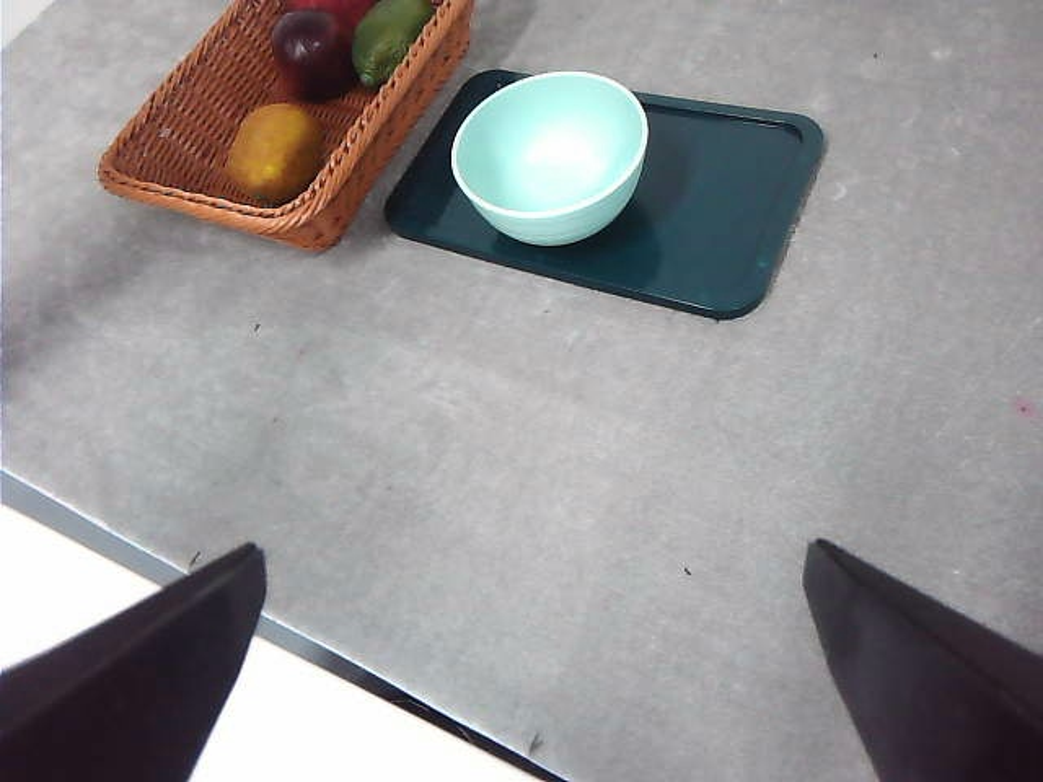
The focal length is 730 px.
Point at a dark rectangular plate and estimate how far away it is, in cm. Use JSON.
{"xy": [696, 245], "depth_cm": 45.2}
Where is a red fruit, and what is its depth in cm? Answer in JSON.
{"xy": [310, 41], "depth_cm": 53.1}
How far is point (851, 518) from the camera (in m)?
0.360
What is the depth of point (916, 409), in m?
0.381
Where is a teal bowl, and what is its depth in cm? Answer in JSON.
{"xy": [548, 153], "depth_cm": 49.1}
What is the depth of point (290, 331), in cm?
48.5
